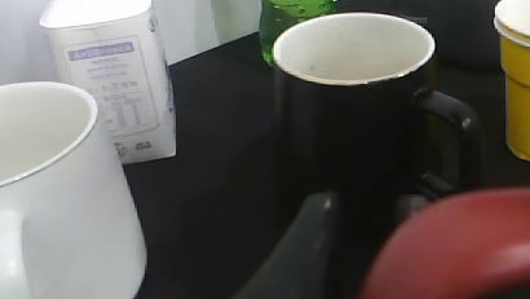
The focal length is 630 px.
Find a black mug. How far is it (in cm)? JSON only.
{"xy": [356, 96], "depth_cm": 28.3}
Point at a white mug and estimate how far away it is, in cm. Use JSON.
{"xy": [43, 242], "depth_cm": 23.2}
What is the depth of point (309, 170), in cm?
30.2
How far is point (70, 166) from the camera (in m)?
0.237
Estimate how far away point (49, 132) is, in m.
0.286
